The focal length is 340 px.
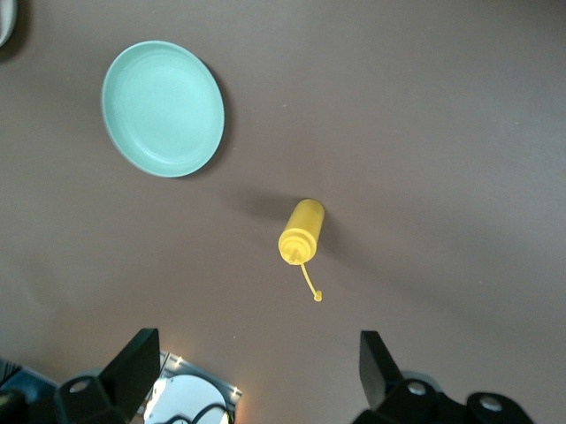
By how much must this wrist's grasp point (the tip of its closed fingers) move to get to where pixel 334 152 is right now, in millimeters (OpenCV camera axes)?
(85, -151, 347)

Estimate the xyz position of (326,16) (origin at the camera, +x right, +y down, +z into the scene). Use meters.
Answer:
(0.056, -0.263, 0.452)

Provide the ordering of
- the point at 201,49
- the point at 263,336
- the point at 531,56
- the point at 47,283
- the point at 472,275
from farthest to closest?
the point at 47,283, the point at 263,336, the point at 472,275, the point at 201,49, the point at 531,56

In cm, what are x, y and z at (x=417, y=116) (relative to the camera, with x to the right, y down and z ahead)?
(18.4, -13.5, 47.2)

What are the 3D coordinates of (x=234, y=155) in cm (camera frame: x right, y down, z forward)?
(-8.0, -9.1, 54.3)

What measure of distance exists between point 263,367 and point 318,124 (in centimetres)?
48.2

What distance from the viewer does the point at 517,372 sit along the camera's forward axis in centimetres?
57.6

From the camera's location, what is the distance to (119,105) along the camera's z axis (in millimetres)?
538

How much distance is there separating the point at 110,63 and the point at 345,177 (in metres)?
0.406

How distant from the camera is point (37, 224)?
66.7 cm

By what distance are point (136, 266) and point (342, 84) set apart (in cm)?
49.6

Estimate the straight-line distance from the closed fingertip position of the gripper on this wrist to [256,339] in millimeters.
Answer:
532

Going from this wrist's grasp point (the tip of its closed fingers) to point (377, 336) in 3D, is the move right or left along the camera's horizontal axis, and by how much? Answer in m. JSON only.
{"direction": "right", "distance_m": 0.048}

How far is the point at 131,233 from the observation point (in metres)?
0.632

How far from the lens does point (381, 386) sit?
0.376ft

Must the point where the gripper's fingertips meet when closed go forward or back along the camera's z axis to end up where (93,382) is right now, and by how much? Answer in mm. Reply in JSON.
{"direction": "back", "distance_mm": 54}

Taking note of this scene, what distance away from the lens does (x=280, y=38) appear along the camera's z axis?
472 millimetres

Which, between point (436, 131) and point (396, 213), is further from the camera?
point (396, 213)

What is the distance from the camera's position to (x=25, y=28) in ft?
1.764

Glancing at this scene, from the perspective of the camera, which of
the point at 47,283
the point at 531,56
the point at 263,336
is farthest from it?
the point at 47,283

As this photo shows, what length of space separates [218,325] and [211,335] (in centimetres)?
3.1

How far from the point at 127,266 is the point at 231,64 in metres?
0.425

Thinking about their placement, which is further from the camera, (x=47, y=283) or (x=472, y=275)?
(x=47, y=283)

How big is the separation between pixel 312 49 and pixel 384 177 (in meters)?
0.208

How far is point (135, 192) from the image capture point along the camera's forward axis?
601mm

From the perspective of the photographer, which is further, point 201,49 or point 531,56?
point 201,49

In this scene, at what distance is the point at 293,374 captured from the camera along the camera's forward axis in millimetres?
674
